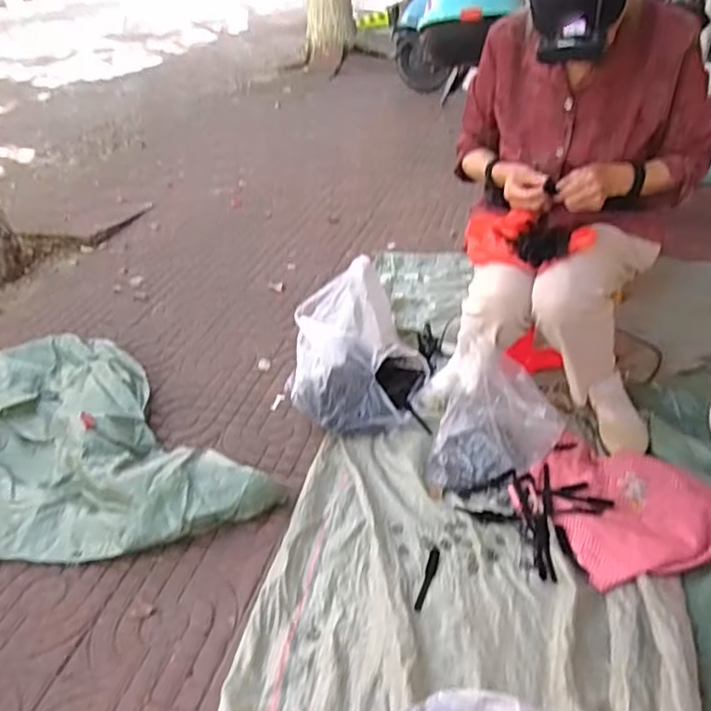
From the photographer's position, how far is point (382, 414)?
1.407m

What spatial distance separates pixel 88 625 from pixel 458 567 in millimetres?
653

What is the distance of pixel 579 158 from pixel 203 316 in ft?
4.052

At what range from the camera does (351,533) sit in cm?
118.3

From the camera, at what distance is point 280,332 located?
1860mm

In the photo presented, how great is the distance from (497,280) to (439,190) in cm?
171.2

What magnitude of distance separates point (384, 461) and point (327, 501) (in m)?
0.158

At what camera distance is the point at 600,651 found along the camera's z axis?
93.1cm

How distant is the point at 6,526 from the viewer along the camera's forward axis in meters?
1.260

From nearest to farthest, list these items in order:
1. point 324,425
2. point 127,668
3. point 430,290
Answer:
point 127,668, point 324,425, point 430,290

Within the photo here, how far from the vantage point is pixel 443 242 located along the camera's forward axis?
90.76 inches

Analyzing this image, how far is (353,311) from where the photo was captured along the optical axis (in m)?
1.527

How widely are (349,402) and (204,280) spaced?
3.449 ft

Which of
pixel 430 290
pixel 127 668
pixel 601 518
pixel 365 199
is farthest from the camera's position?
pixel 365 199

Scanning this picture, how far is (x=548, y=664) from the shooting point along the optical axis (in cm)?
93.5

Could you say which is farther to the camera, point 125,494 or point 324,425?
point 324,425

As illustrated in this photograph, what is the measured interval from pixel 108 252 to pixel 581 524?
2111mm

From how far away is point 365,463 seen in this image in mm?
1329

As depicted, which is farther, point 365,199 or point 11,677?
point 365,199

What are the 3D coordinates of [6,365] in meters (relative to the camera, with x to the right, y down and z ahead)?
(-0.987, 0.028, 1.751)

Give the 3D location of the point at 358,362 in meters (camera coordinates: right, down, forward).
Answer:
(0.007, 0.016, 1.413)

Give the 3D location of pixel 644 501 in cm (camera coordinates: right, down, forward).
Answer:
(52.9, 26.8, 113.5)

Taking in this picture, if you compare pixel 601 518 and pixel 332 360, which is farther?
pixel 332 360
